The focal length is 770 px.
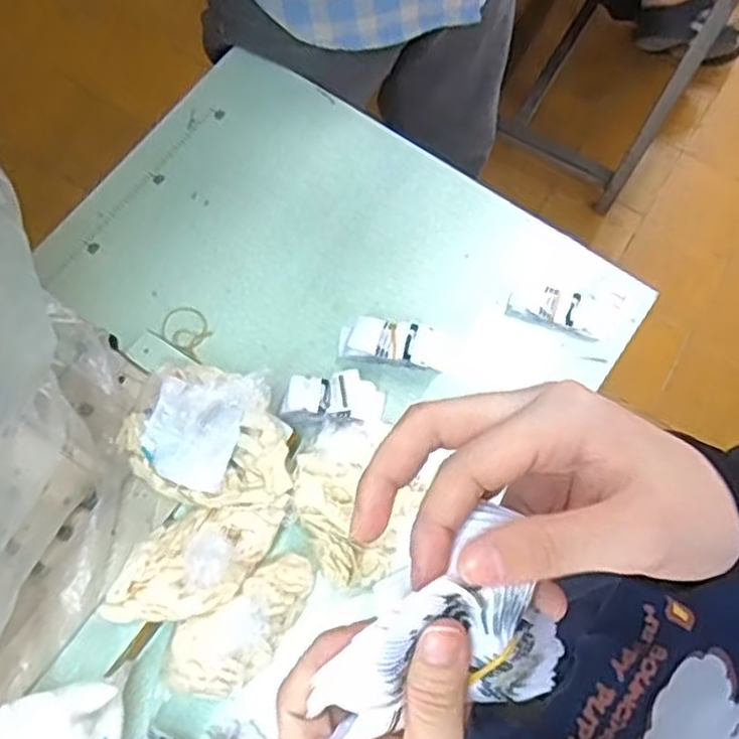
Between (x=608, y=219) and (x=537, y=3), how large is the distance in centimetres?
54.0

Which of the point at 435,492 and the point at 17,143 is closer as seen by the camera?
the point at 435,492

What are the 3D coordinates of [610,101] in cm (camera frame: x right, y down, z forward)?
(52.3, -58.2, 167.4)

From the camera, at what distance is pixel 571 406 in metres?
0.249

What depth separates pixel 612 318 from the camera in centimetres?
74.6

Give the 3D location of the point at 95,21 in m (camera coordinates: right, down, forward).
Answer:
(-0.625, -0.792, 1.756)

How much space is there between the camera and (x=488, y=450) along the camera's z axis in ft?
0.812

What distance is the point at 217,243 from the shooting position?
2.545 ft

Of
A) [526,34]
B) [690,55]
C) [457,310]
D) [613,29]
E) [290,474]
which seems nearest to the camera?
[290,474]

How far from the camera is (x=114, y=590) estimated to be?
1.960 feet

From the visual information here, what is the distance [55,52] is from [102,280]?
119.6cm

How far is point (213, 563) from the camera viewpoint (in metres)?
0.559

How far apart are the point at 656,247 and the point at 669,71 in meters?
0.380

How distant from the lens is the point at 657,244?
1591mm

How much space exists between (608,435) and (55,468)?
488 millimetres

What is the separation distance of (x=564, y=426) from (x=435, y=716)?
0.099 m

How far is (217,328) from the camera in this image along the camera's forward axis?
2.442 ft

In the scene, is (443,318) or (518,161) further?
(518,161)

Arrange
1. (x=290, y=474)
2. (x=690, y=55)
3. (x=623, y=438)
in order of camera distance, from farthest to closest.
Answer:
(x=690, y=55) > (x=290, y=474) > (x=623, y=438)

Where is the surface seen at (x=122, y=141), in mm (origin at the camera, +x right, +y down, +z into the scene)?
(-537, -495, 1676)

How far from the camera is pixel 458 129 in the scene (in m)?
1.121

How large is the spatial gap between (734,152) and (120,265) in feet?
4.686

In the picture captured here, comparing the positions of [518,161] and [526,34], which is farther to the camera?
[526,34]
